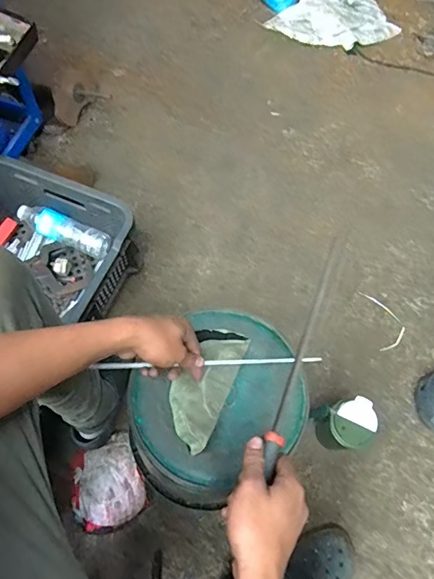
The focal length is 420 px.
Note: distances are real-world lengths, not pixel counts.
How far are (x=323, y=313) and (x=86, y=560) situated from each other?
0.711 meters

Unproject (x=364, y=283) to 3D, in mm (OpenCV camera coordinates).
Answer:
(369, -15, 1056)

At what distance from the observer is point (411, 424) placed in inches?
35.85

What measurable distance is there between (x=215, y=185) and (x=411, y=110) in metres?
0.681

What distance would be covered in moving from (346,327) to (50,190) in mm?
733

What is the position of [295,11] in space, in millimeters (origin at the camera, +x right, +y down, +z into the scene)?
(264, -936, 1427)

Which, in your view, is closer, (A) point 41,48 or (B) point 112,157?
(B) point 112,157

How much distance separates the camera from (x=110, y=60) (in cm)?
135.8

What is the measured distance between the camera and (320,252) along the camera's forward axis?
3.571 feet

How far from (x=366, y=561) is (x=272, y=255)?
0.672 metres

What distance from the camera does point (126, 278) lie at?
0.976 metres

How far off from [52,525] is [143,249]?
71.9 cm

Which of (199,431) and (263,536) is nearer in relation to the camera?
(263,536)

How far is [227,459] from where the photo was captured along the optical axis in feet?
1.823

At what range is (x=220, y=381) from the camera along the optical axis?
58.7 cm

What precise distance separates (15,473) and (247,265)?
734 mm

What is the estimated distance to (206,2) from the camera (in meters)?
1.485

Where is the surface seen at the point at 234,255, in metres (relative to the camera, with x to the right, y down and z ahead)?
(0.043, -0.086, 1.068)

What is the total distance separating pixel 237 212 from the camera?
3.696ft

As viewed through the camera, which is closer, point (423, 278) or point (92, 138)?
point (423, 278)

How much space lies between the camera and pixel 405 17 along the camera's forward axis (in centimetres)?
146.9

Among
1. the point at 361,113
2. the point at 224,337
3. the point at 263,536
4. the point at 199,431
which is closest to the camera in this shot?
the point at 263,536

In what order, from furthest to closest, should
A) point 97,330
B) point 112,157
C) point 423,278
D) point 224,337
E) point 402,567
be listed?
point 112,157, point 423,278, point 402,567, point 224,337, point 97,330
